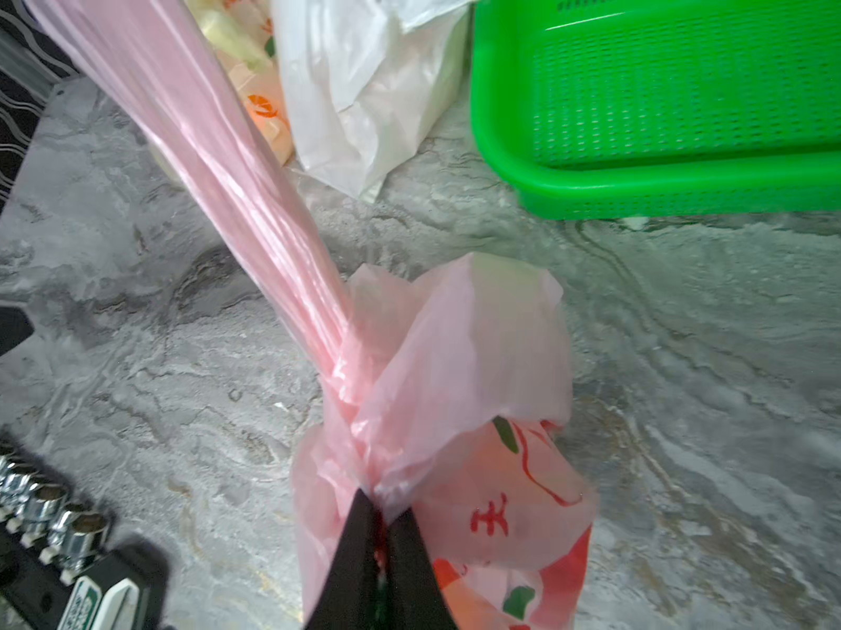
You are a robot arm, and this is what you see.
How far left or right should I steer the arm to line up with the white bag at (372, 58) (cm)? Just the number. Count right as positive. -> -1.1
what's the forward distance to the white bag from the fingertips along the gripper's axis
Use cm. Just the number. -> 25.0
how far up or down should you move the gripper, in its own frame, to line up on the white bag (cm)? Just the number. Count down as positive. -> -12.6
